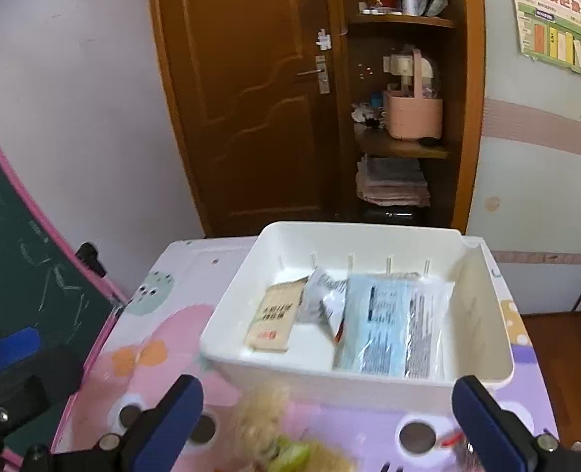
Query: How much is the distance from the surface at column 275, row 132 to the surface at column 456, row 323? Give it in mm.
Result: 1330
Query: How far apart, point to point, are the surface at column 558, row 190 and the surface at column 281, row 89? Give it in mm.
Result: 1243
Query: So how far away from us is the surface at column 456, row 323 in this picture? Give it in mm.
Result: 356
